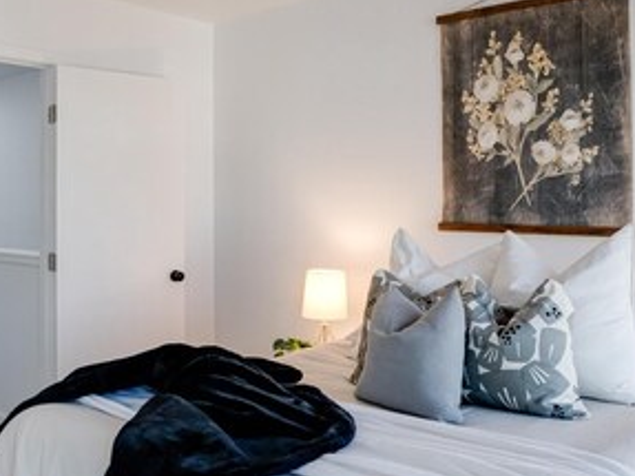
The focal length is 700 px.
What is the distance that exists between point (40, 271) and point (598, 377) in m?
2.68

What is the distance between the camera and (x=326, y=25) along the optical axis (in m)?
3.73

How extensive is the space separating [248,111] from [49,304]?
1.58 meters

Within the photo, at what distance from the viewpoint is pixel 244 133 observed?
13.6 ft

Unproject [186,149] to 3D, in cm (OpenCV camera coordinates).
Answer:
(-80, -54, 414)

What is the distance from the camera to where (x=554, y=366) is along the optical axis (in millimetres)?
2144

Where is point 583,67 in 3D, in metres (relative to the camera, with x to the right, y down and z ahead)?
(1.08, -0.70, 2.90)

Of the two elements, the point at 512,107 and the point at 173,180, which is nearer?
the point at 512,107

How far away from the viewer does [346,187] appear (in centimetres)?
369

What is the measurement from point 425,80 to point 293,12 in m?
0.97

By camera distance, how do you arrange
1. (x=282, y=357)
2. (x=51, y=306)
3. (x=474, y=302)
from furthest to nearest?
(x=51, y=306) > (x=282, y=357) > (x=474, y=302)

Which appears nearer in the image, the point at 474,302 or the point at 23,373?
the point at 474,302

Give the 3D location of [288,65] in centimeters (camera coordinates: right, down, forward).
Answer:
(-17, -98, 390)

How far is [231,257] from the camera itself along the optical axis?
422 centimetres

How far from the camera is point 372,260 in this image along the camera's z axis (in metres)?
3.59

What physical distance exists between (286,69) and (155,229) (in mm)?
1167

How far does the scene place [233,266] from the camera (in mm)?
4215

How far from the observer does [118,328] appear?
12.1 feet

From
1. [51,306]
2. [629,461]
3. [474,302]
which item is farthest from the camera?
[51,306]

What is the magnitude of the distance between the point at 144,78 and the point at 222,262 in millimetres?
1208

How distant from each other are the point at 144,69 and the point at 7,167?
113cm

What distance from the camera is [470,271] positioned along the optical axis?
114 inches

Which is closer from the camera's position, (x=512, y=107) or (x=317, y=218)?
(x=512, y=107)
